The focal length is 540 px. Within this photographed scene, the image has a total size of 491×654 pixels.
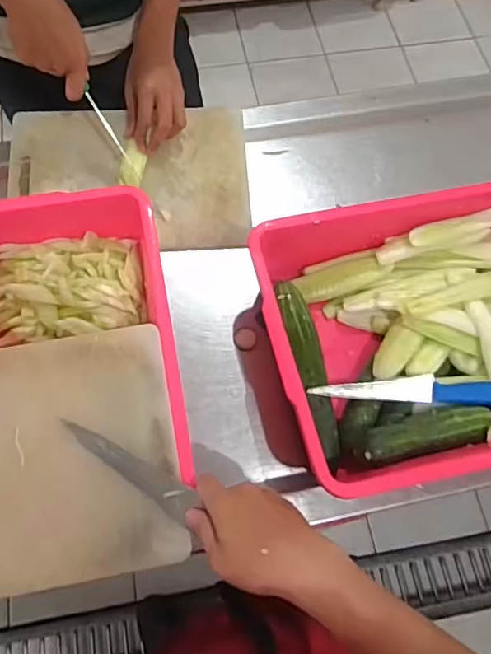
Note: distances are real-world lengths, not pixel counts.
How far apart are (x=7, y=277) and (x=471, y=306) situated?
589mm

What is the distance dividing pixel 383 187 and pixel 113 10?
49.0 centimetres

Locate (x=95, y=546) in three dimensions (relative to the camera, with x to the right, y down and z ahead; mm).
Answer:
(-141, 196, 515)

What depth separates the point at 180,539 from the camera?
0.521 metres

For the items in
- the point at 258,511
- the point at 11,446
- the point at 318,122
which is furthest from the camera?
the point at 318,122

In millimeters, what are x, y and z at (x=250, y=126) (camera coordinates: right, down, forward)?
(5, -326, 824)

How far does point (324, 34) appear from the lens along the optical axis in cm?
195.3

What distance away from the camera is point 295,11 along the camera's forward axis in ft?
6.584

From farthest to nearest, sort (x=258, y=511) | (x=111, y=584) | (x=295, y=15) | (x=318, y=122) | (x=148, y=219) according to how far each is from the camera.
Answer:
(x=295, y=15), (x=111, y=584), (x=318, y=122), (x=148, y=219), (x=258, y=511)

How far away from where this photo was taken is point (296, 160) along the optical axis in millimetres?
816

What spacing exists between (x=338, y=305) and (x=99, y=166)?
40.1cm

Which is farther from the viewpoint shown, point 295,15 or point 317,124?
point 295,15

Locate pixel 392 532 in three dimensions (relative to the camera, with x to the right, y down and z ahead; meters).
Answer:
(0.371, 0.513, 1.507)

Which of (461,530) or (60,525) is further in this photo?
(461,530)

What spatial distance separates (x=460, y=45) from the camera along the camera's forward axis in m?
2.022

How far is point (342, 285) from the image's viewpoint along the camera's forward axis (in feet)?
2.389

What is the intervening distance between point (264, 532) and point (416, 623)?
12.1cm

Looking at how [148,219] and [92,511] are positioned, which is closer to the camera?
[92,511]

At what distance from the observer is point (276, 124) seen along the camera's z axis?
2.704 feet

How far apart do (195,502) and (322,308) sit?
32.5cm

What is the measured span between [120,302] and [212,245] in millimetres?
164

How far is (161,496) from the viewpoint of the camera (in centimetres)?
53.0

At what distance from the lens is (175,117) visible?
2.401ft
